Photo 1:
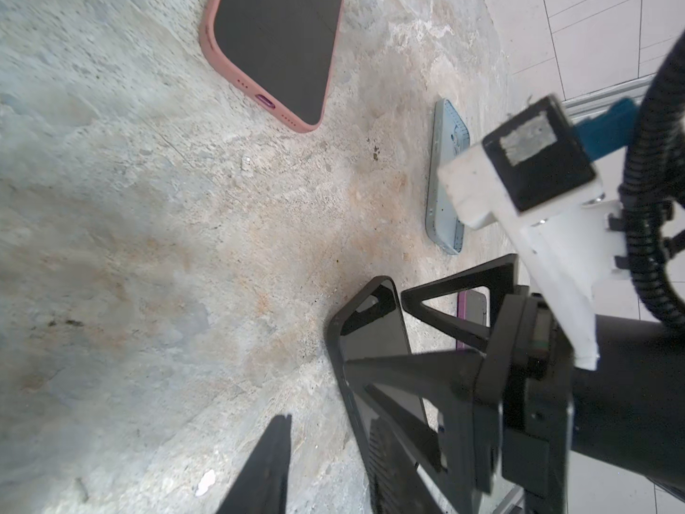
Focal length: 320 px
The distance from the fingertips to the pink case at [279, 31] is 0.176m.
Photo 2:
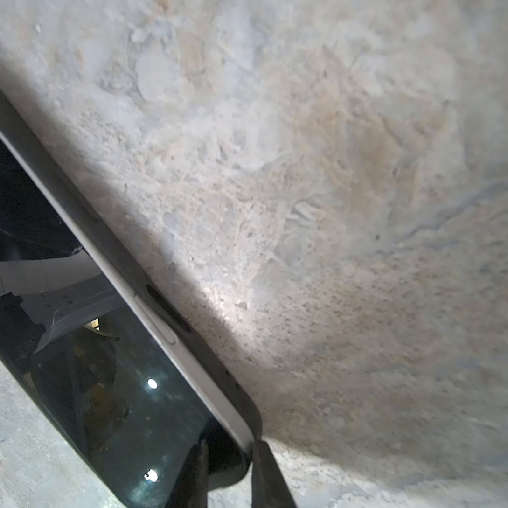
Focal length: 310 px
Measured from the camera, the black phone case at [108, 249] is 0.093m away.
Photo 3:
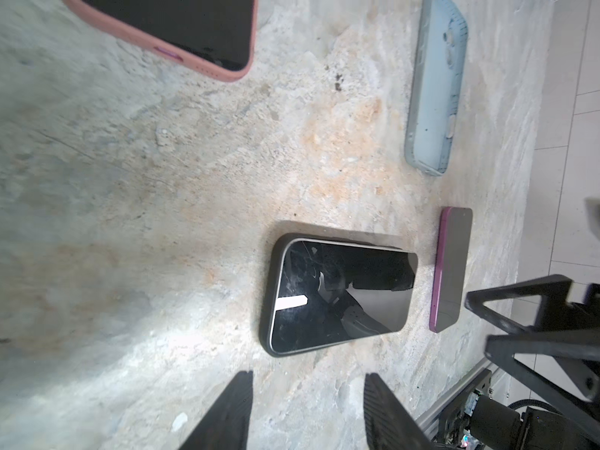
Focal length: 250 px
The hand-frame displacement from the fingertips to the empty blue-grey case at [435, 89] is 0.131m to the right, 0.101m up and 0.226m forward.
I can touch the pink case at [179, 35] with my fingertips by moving 0.053m to the left, 0.112m up and 0.071m forward.
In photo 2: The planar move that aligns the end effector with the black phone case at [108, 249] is 0.033m to the left and 0.054m up.
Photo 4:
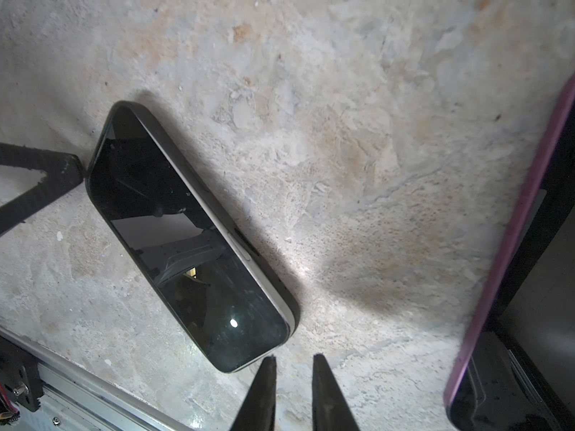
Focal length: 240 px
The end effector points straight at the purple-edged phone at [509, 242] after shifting 0.085m to the right and 0.043m up.
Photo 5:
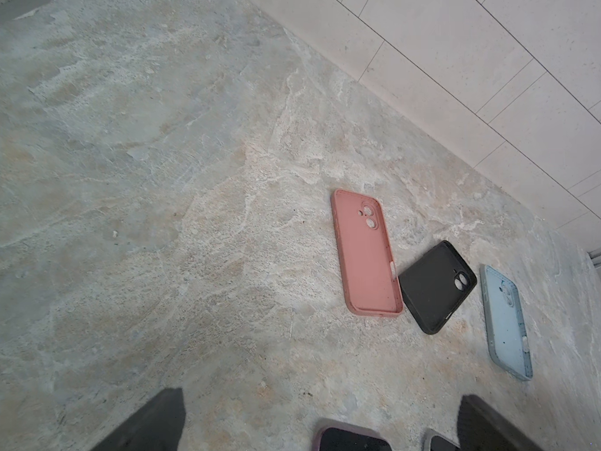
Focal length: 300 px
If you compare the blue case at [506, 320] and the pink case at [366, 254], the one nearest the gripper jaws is the pink case.
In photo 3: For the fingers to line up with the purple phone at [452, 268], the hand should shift 0.184m to the right.
